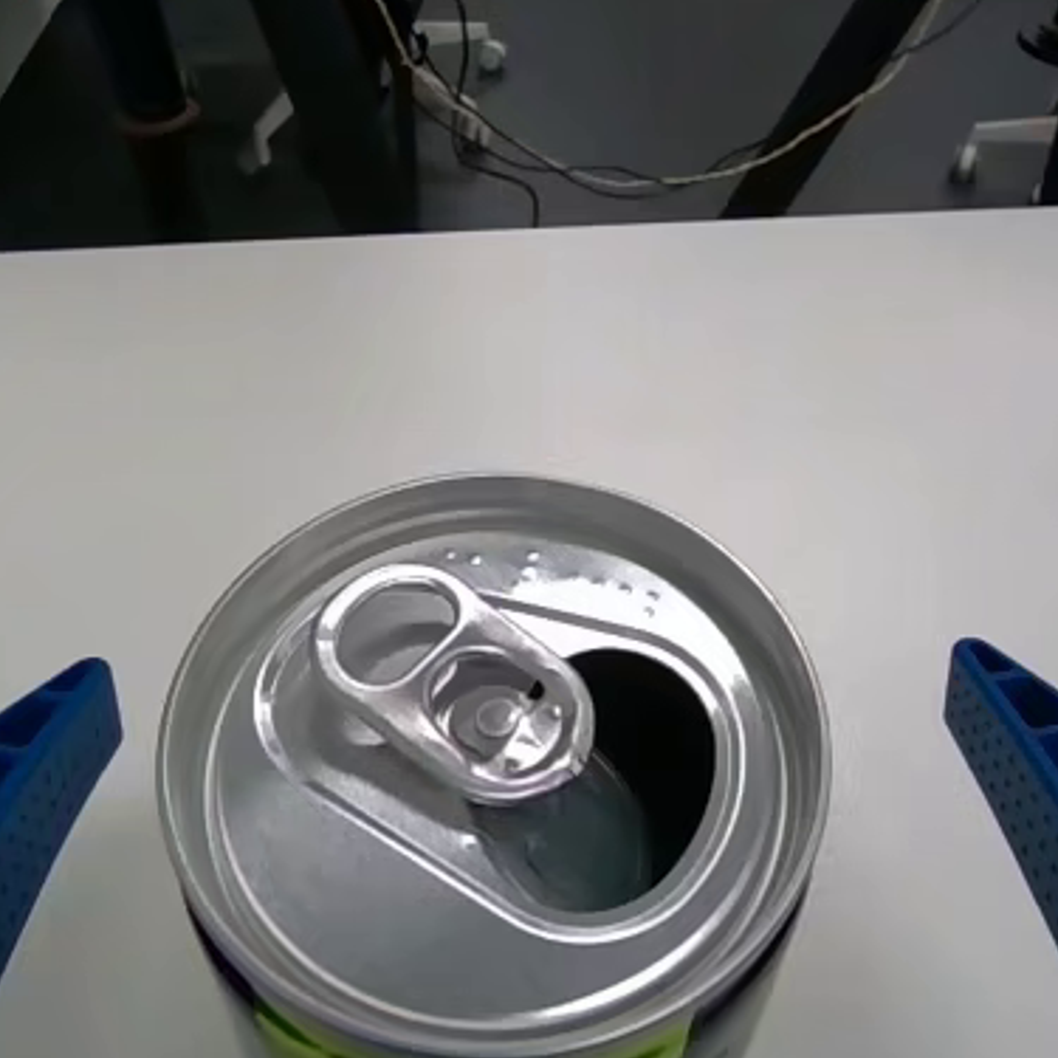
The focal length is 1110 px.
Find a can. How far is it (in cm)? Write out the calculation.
Position in the image: (492, 867)
Edge pixels: (176, 871), (811, 871)
Apparent size = 811 - 176 = 635 px
Real size ≈ 4.5 cm
Depth = focal length × real size / apparent size = 1110 × 4.5 / 635 = 7.9 cm
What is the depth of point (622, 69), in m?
2.472
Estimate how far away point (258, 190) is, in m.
2.007
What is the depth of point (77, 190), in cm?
200.2
